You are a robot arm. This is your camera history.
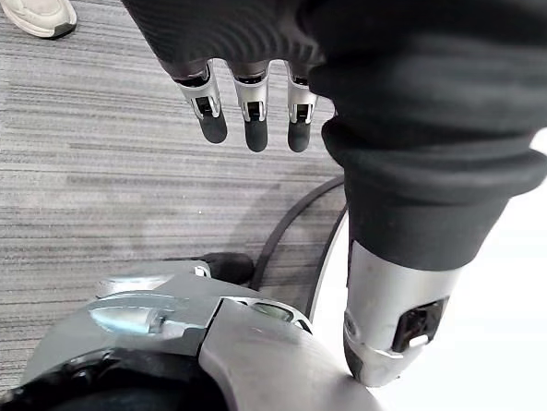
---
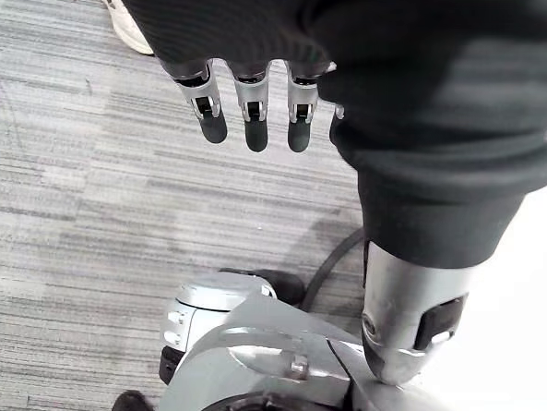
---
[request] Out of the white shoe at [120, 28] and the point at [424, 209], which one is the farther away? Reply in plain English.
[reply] the white shoe at [120, 28]
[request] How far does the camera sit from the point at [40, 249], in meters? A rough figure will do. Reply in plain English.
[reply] That's 0.57 m.
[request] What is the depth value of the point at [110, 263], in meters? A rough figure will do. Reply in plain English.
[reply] Roughly 0.57 m from the viewpoint.
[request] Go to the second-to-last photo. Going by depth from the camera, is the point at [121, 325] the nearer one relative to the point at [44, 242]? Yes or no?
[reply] Yes.
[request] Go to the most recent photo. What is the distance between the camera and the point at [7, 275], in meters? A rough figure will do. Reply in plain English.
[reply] Somewhere near 0.55 m.
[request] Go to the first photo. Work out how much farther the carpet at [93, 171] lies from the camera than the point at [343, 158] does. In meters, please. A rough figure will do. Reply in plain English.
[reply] by 0.52 m
